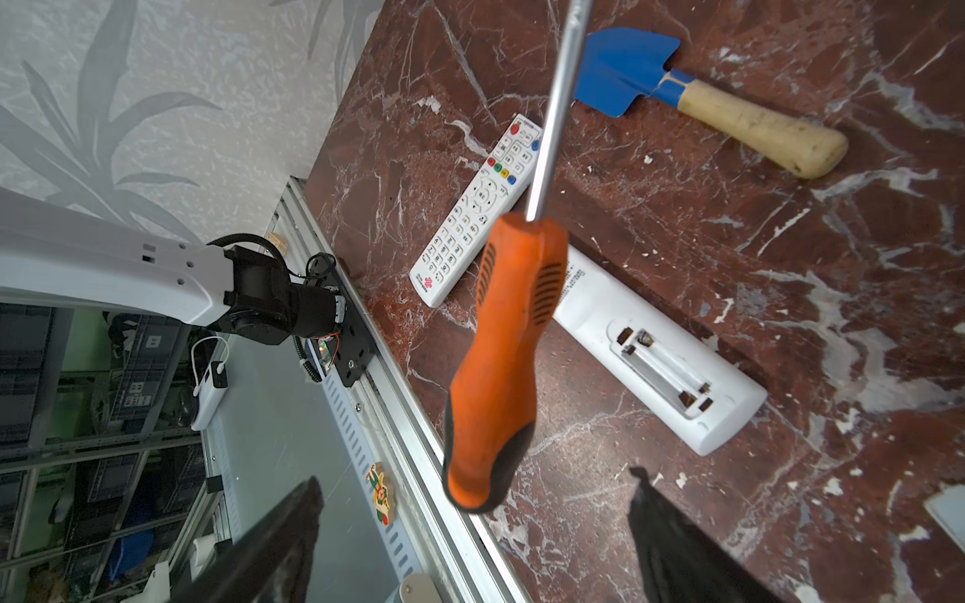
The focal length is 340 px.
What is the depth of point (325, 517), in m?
0.434
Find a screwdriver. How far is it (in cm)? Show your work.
Position in the image: (490, 407)
Edge pixels: (486, 247), (566, 263)
Size in the image = sqrt((566 - 486)^2 + (263 - 247)^2) = 82 px
True size: about 2.1 cm
Distance from the camera = focal length * true size / size in the image = 340 * 2.1 / 82 = 8.7 cm
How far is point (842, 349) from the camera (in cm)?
17.6
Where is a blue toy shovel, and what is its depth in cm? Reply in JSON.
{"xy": [624, 55], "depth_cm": 25.7}
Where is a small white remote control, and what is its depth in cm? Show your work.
Position in the image: (504, 177)
Edge pixels: (421, 297), (538, 126)
Size in the image = sqrt((538 - 421)^2 + (297 - 126)^2) = 207 px
True size: about 18.2 cm
Distance from the camera = focal length * true size / size in the image = 340 * 18.2 / 207 = 29.9 cm
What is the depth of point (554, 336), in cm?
27.6
